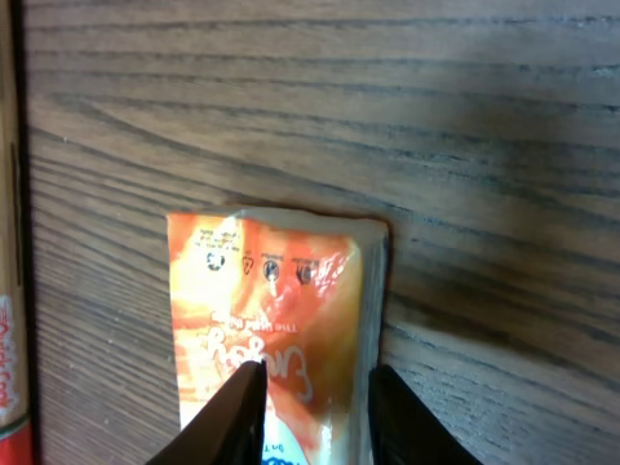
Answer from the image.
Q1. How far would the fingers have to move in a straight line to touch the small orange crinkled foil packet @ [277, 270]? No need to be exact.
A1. I estimate 3cm.

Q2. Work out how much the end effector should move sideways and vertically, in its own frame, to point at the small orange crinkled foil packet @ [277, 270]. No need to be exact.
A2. It's 1cm to the left and 2cm up.

